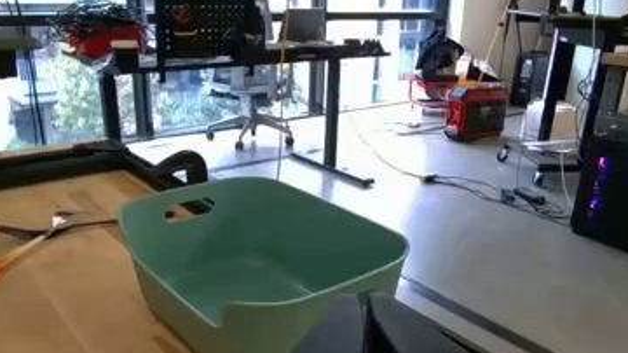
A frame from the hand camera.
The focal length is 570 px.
**Could you estimate how far the spot at pixel x=436, y=313 is from the camera in centimeters?**
around 207 cm

**Please identify which of the spot at pixel x=234, y=215 and the spot at pixel x=34, y=42 is nearest the camera.**
the spot at pixel x=234, y=215

**Distance between the spot at pixel x=538, y=290 and the spot at pixel x=573, y=187 please
Answer in centimeters.**
around 135 cm

**Can you tell how far the spot at pixel x=538, y=290 is from the camera in centimeters?**
around 224 cm

**Which is nearer in depth, the spot at pixel x=573, y=187 or the spot at pixel x=159, y=49?**
the spot at pixel x=159, y=49

**What distance is there between the spot at pixel x=34, y=42 and the spot at pixel x=436, y=313 in centimeters?**
around 160 cm

